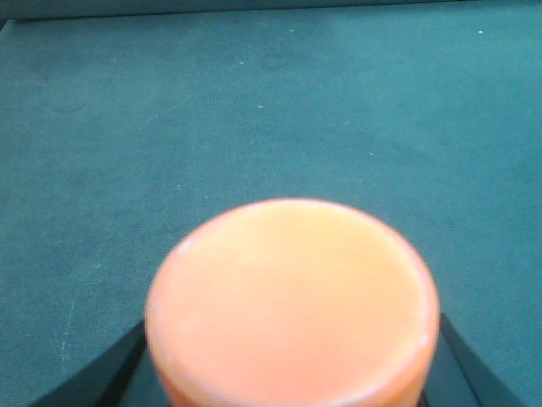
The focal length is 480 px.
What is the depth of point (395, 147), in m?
0.59
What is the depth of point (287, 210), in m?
0.10
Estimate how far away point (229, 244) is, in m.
0.09
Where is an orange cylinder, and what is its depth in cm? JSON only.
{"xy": [291, 312], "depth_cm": 7.7}
